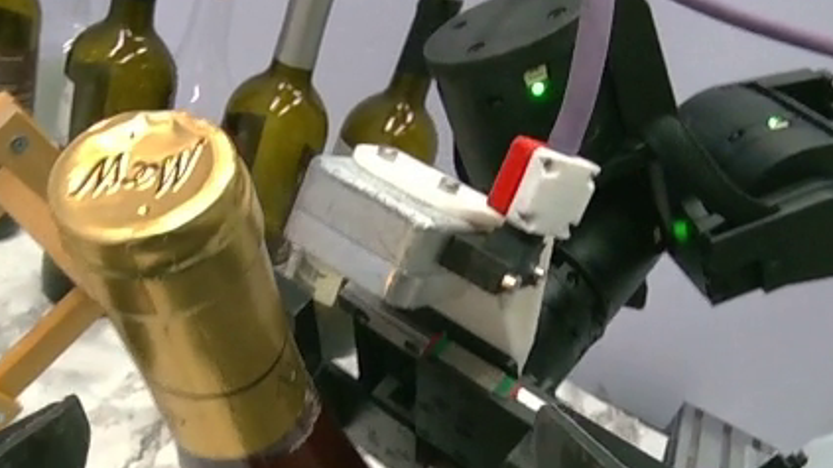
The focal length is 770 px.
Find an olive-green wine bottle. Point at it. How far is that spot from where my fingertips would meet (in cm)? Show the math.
Where the fingertips would meet: at (308, 424), depth ~ 14.9 cm
Olive-green wine bottle: at (272, 118), depth ~ 51.6 cm
Ahead = object depth - fingertip depth = 51.6 - 14.9 = 36.7 cm
Right of the fingertips ~ -4.1 cm
Down from the fingertips ~ -15.8 cm
Distance = sqrt(ahead**2 + right**2 + down**2) = sqrt(36.7**2 + (-4.1)**2 + (-15.8)**2) = 40.2 cm
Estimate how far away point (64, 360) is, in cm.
54.5
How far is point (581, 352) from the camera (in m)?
0.281
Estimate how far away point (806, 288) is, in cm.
66.7
